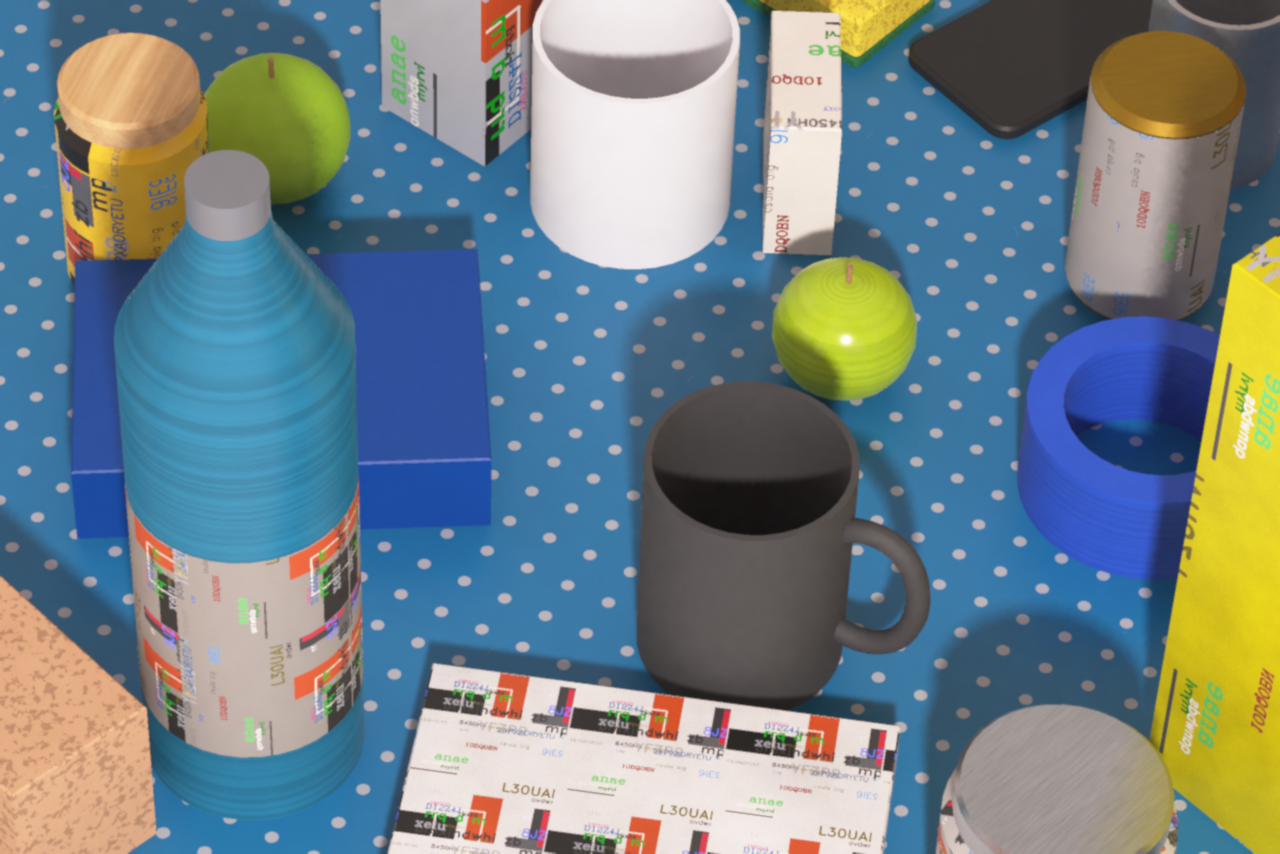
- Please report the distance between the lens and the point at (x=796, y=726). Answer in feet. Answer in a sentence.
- The distance from the camera to the point at (x=796, y=726) is 6 ft.
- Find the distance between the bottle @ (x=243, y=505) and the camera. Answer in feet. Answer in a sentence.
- In camera coordinates, the bottle @ (x=243, y=505) has a depth of 6 ft.
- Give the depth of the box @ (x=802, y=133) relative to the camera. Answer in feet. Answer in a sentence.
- The picture puts the box @ (x=802, y=133) at a depth of 7 ft.
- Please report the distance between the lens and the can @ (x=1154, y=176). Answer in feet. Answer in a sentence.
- The picture puts the can @ (x=1154, y=176) at a depth of 6 ft.
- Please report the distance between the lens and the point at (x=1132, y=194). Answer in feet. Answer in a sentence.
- From the lens, the point at (x=1132, y=194) is about 6 ft away.
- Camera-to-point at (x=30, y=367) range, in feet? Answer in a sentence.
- The distance between the camera and the point at (x=30, y=367) comes out to 7 ft.
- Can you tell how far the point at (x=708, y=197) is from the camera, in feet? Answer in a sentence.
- The distance between the camera and the point at (x=708, y=197) comes out to 7 ft.
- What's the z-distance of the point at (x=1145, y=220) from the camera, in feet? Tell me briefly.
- The depth of the point at (x=1145, y=220) is 6 ft.
